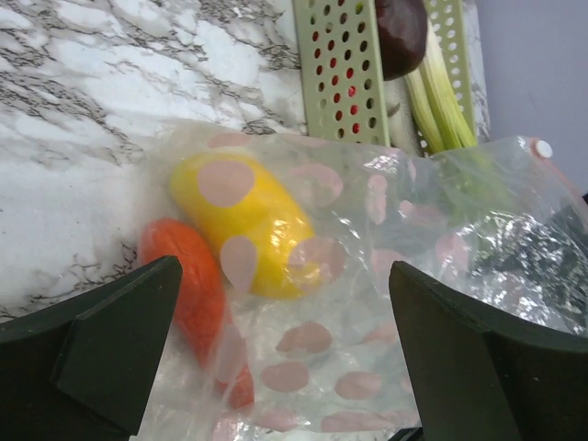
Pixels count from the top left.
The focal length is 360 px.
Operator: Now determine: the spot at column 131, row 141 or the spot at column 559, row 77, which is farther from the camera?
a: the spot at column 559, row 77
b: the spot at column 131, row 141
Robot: a: the spot at column 559, row 77
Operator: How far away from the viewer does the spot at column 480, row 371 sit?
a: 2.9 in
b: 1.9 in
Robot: a: 2.9 in
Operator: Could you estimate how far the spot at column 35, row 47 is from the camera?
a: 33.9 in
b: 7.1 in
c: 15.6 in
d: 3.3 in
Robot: b: 7.1 in
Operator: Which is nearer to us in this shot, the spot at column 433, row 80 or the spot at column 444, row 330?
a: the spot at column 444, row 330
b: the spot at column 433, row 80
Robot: a: the spot at column 444, row 330
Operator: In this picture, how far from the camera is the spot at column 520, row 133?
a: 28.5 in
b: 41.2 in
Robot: a: 28.5 in
